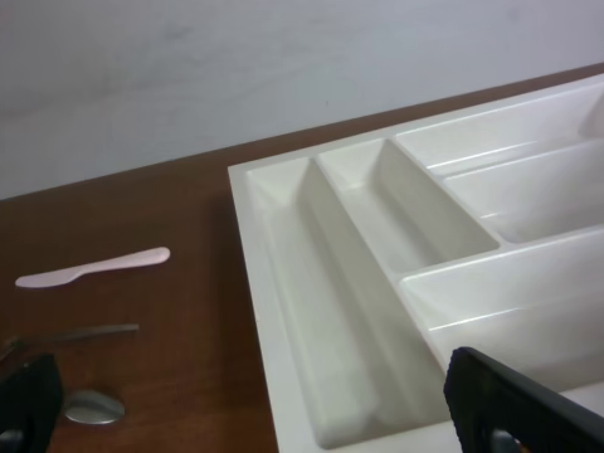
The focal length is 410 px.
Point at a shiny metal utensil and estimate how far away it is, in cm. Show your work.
Location: (92, 408)
Endpoints: (92, 424), (96, 392)
Apparent size = sqrt((96 - 92)**2 + (424 - 392)**2) = 32 px
Physical size ~ 2.1 cm
Depth = focal length * physical size / apparent size = 410 * 2.1 / 32 = 26.9 cm
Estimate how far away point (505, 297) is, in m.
0.280
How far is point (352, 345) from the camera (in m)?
0.291
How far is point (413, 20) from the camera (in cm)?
54.1
